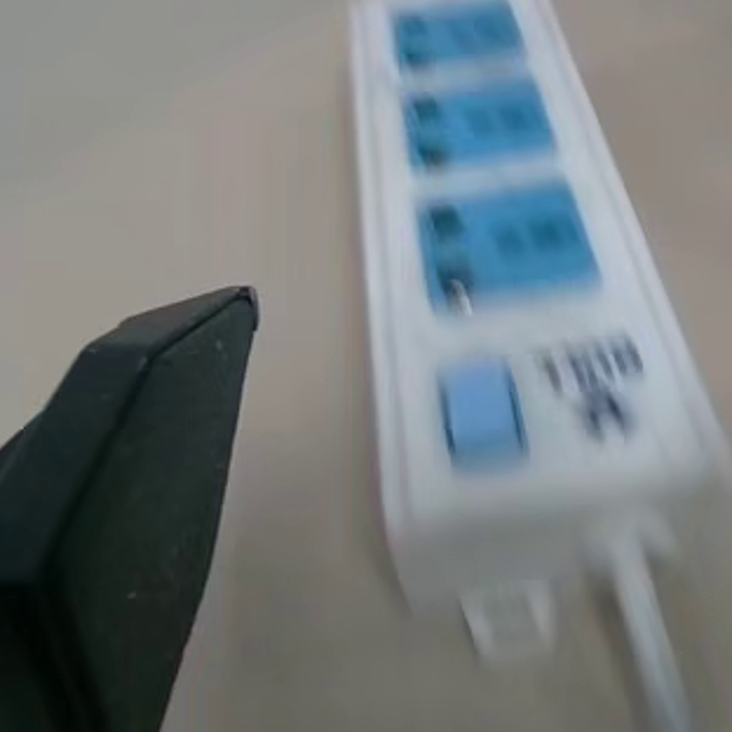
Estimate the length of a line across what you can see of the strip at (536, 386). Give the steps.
Real span ≈ 5.5 cm
Opposite edges: (374, 398), (699, 375)
Span in the image = √((699 − 374)² + (398 − 375)²) = 326 px
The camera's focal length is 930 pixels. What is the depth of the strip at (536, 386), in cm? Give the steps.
Depth = focal length × real span / span in the image = 930 × 5.5 / 326 = 15.7 cm
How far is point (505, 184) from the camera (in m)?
0.192
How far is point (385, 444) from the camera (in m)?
0.150
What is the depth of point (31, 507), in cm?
6.2
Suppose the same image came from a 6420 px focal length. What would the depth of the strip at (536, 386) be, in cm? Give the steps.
Depth = focal length × real span / span in the image = 6420 × 5.5 / 326 = 108.3 cm
